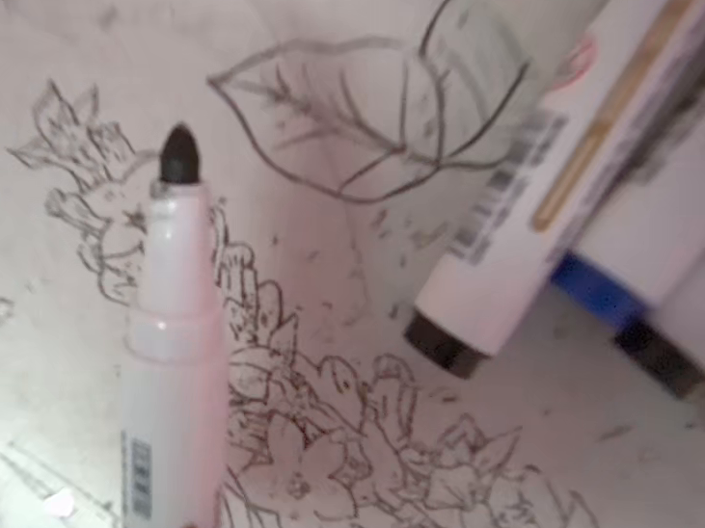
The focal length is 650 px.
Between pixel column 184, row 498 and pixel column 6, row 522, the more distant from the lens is pixel column 6, row 522.
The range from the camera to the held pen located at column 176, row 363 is 7 centimeters.
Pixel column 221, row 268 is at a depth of 11 centimeters.
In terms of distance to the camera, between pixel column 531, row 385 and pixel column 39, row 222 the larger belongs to pixel column 531, row 385.
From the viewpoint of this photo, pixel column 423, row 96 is 12 centimeters away.
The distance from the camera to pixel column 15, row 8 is 10 centimeters.
